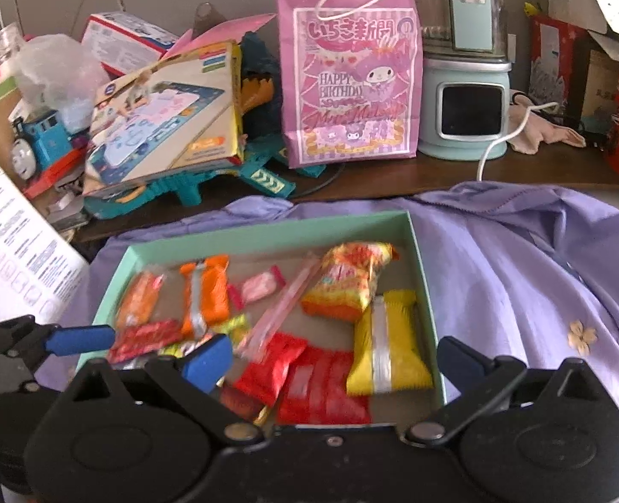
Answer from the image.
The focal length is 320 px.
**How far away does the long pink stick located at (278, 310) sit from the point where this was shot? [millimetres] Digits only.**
315

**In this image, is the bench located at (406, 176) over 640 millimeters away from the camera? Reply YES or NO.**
NO.

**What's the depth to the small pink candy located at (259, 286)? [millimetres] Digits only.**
355

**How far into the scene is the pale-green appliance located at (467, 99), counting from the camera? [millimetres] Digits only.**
398

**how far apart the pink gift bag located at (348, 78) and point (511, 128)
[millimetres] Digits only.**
330

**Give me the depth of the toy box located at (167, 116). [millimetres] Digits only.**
452

